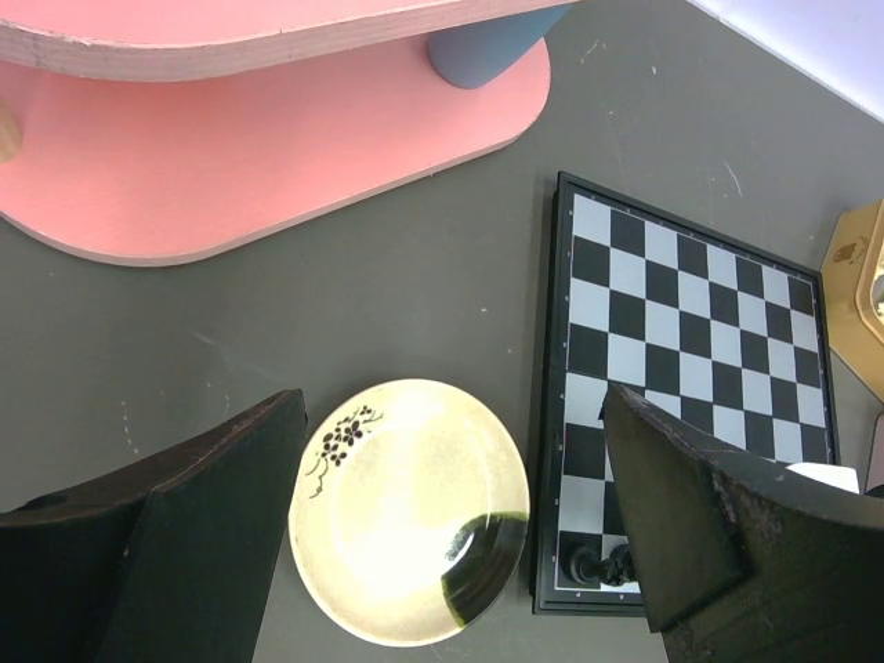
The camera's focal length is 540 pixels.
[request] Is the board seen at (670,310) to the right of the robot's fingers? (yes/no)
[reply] yes
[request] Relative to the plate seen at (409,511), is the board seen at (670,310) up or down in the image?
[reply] up
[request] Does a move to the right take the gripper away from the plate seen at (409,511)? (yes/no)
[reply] yes
